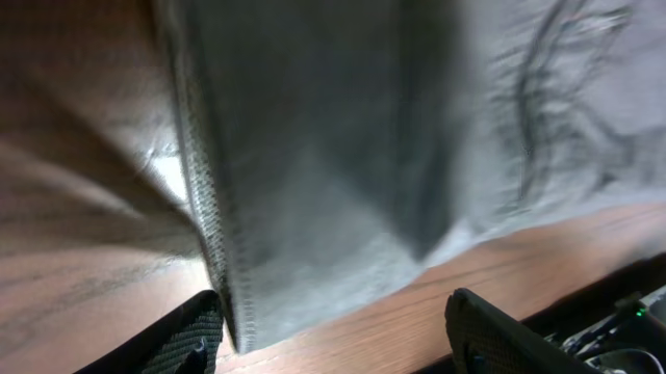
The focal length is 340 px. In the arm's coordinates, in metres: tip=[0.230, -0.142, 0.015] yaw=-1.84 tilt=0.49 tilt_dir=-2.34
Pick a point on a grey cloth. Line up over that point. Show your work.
Grey cloth: pixel (417, 128)
Spot straight below the gripper: (301, 247)
Error right in the image ~ 0.046 m
Error up in the image ~ 0.030 m
Image right, in the arm's axes = (cos(yaw), sin(yaw)) = (cos(-1.84), sin(-1.84)) = (-0.266, -0.964)
Image up, in the arm's axes = (-sin(yaw), cos(yaw)) = (0.964, -0.266)
Move = error right * image right + error up * image up = 0.046 * (-0.266, -0.964) + 0.030 * (0.964, -0.266) = (0.017, -0.052) m
New position = tip + move = (0.230, -0.142) + (0.017, -0.052) = (0.247, -0.194) m
Length of the move = sqrt(0.017**2 + (-0.052)**2) = 0.055 m
Lined up to begin with (within 0.02 m)? 0.055 >= 0.02, so no
